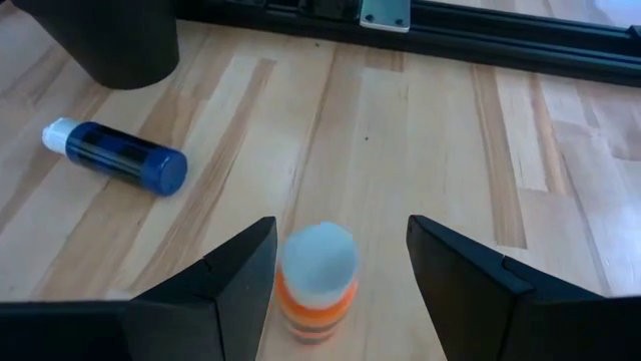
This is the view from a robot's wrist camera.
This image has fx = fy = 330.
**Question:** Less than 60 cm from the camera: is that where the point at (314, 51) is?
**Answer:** yes

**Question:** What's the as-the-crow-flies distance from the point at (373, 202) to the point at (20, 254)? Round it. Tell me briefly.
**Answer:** It's about 23 cm.

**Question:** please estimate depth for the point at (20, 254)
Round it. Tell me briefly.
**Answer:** It's 21 cm away.

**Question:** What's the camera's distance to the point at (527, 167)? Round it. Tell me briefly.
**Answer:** I'd estimate 27 cm.

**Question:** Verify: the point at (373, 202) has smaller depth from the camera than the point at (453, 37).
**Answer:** yes

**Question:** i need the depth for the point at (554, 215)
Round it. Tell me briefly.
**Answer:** It's roughly 24 cm from the lens.

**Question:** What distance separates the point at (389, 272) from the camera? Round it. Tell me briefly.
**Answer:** Somewhere near 21 cm.

